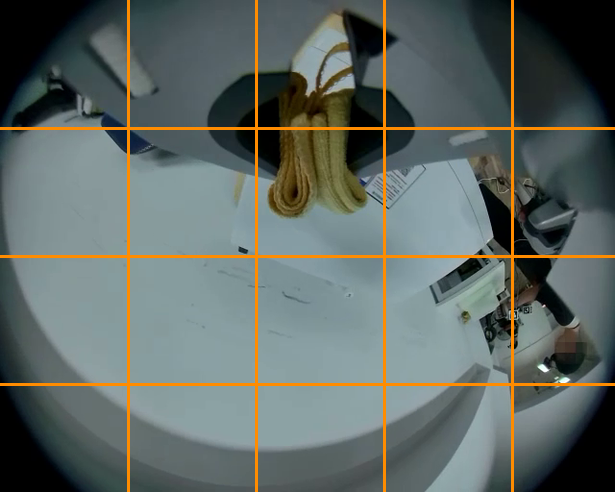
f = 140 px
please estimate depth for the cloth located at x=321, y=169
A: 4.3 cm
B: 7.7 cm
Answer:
B
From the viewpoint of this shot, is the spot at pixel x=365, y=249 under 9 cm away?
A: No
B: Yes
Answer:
A
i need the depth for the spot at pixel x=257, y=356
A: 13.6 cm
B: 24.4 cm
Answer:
B
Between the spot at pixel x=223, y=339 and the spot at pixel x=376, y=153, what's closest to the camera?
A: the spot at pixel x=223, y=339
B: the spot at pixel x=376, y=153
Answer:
B
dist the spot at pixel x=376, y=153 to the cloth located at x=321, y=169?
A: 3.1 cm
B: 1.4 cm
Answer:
A
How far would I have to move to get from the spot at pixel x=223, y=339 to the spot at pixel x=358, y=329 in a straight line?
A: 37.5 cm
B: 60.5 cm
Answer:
A
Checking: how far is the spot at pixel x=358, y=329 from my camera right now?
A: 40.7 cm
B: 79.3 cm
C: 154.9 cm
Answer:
A
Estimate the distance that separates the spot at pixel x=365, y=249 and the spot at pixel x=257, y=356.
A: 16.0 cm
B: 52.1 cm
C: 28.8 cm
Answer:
C
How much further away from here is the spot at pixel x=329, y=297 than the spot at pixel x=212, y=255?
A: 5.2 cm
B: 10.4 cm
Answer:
B
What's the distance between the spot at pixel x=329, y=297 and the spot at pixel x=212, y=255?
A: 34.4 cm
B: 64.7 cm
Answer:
A
